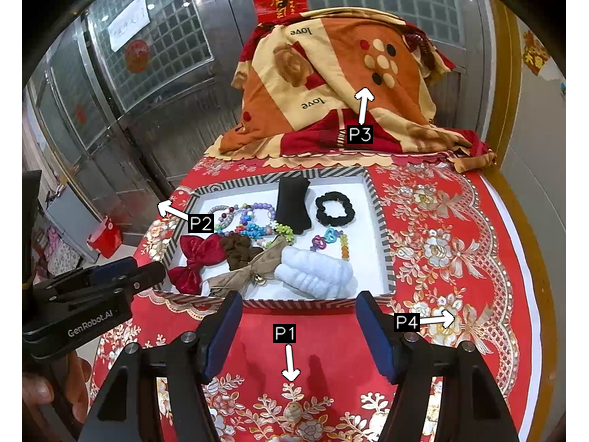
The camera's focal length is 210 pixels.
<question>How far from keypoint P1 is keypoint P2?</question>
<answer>137.1 centimeters</answer>
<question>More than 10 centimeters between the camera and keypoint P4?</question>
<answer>yep</answer>
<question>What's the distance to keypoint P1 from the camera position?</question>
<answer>19.5 centimeters</answer>
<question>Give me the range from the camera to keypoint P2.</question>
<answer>116.2 centimeters</answer>
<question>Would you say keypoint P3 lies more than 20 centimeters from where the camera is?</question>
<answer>yep</answer>
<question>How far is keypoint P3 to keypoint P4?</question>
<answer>49.0 centimeters</answer>
